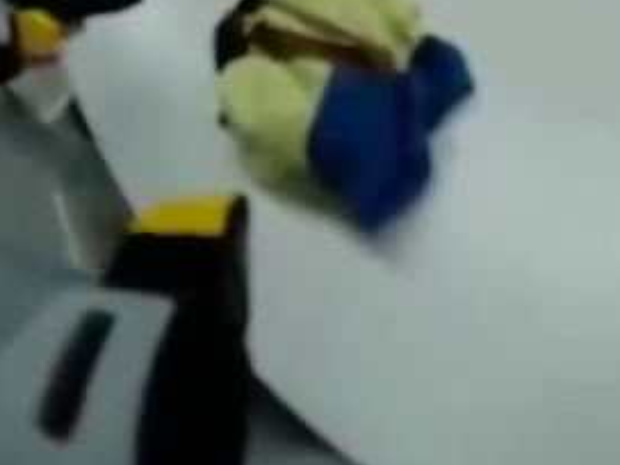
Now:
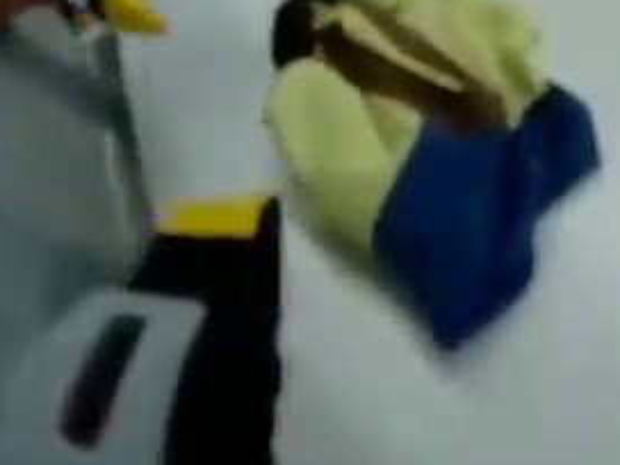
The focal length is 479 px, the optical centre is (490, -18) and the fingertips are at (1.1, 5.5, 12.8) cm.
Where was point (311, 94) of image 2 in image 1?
[247, 75]
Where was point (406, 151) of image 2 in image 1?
[321, 91]
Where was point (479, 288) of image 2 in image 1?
[388, 172]
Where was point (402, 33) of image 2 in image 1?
[311, 19]
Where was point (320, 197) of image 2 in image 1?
[262, 142]
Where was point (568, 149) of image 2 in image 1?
[446, 79]
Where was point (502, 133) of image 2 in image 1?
[393, 74]
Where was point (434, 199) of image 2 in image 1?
[345, 118]
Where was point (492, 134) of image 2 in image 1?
[385, 75]
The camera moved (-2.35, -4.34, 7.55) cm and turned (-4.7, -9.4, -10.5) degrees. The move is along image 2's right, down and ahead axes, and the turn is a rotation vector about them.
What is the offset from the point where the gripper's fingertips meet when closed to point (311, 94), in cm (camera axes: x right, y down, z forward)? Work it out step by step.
In image 1: (247, 75)
Lens distortion: significant, but it mostly cancels in the depth
Corrected for the turn = (247, 75) rotated by (4.7, 9.4, 10.5) degrees = (332, -5)
Shift in y = -5 − 94 = -99 px
Pixels from centre = -5 − (-18) = 13 px
Depth = (focal length × move down − pixels from centre × move ahead) ÷ shift = (479 × (-4.34) − 13 × 7.55) ÷ (-99) = (-2078.86 − 98.15) ÷ (-99) = -2177.01 ÷ (-99) = 22.0 cm
Right of the camera ≈ -8.8 cm
Down from the camera ≈ 5.5 cm
From the fingertips = (right, down, depth) − fingertips = (-8.8, 5.5, 22.0) − (1.1, 5.5, 12.8) = (-9.9, 0.0, 9.2) cm
If I closed now, would that point be between the fingertips? no
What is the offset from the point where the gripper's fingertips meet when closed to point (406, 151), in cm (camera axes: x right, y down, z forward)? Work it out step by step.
In image 1: (321, 91)
Lens distortion: significant, but it mostly cancels in the depth
Corrected for the turn = (321, 91) rotated by (4.7, 9.4, 10.5) degrees = (394, 23)
Shift in y = 23 − 151 = -128 px
Pixels from centre = 23 − (-18) = 41 px
Depth = (focal length × move down − pixels from centre × move ahead) ÷ shift = (479 × (-4.34) − 41 × 7.55) ÷ (-128) = (-2078.86 − 309.55) ÷ (-128) = -2388.41 ÷ (-128) = 18.7 cm
Right of the camera ≈ -3.4 cm
Down from the camera ≈ 7.0 cm
From the fingertips = (right, down, depth) − fingertips = (-3.4, 7.0, 18.7) − (1.1, 5.5, 12.8) = (-4.5, 1.5, 5.9) cm
If I closed now, would that point be between the fingertips? no
